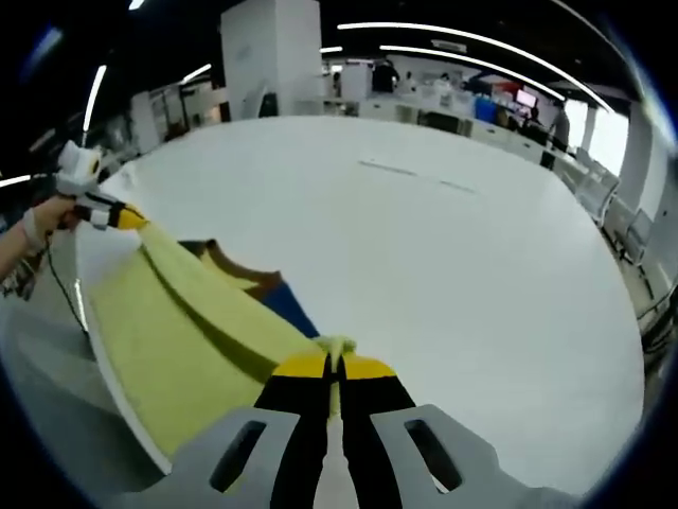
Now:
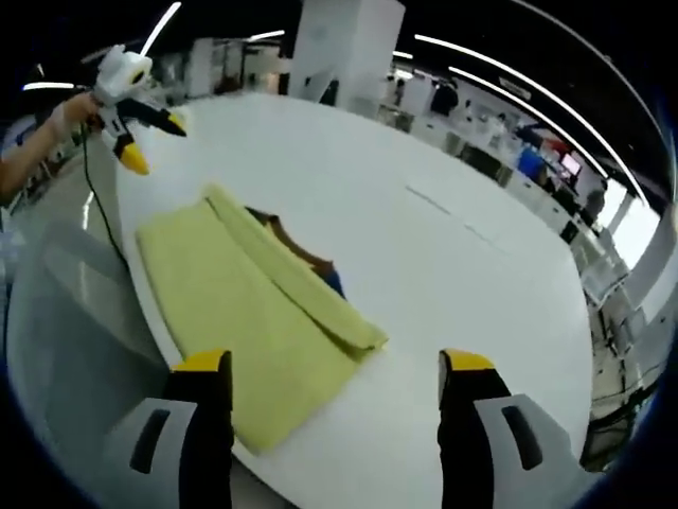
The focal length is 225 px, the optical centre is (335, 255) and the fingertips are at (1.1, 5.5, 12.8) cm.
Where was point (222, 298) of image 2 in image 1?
[160, 348]
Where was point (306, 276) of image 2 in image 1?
[236, 301]
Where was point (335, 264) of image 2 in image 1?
[282, 273]
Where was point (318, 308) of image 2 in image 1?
[249, 335]
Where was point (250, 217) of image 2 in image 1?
[182, 252]
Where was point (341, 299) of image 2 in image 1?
[278, 316]
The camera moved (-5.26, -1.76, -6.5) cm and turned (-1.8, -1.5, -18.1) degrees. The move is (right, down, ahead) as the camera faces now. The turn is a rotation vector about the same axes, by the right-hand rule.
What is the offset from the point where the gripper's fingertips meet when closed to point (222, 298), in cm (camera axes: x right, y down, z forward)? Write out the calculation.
In image 1: (160, 348)
Lens distortion: too large to triangulate
Depth by eye: about 22.7 cm
Right of the camera: about -12.5 cm
Down from the camera: about 4.8 cm
From the fingertips = (right, down, depth) - fingertips = (-12.5, 4.8, 22.7) - (1.1, 5.5, 12.8) = (-13.6, -0.7, 9.9) cm
Is that point where the fingertips would close? no
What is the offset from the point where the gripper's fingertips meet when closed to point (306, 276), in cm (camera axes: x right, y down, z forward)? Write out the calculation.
In image 1: (236, 301)
Lens distortion: small
Without the rotation = (236, 301) rotated by (1.8, 1.5, 18.1) degrees = (235, 262)
Parallax in x = 235 - 306 = -71 px
Pixels from centre = 235 - 335 = -100 px
Depth = (focal length * move right - pixels from centre * move ahead) / parallax = (225 * (-5.26) - (-100) * (-6.5)) / (-71) = (-1183.5 - 650) / (-71) = -1833.5 / (-71) = 25.8 cm
Right of the camera = (x - centre x) * depth / focal length = (306 - 335) * 25.8 / 225 = -3.3 cm
Down from the camera = (y - centre y) * depth / focal length = (276 - 255) * 25.8 / 225 = 2.4 cm
From the fingertips = (right, down, depth) - fingertips = (-3.3, 2.4, 25.8) - (1.1, 5.5, 12.8) = (-4.4, -3.1, 13.0) cm
Is that point where the fingertips would close? no
